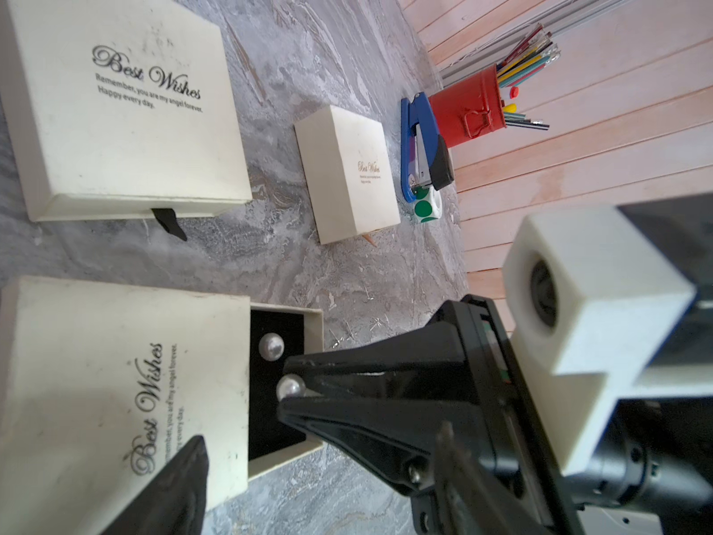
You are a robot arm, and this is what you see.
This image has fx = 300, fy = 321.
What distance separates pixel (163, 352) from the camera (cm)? 9.8
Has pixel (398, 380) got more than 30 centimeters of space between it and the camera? No.
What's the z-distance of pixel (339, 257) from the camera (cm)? 26.6
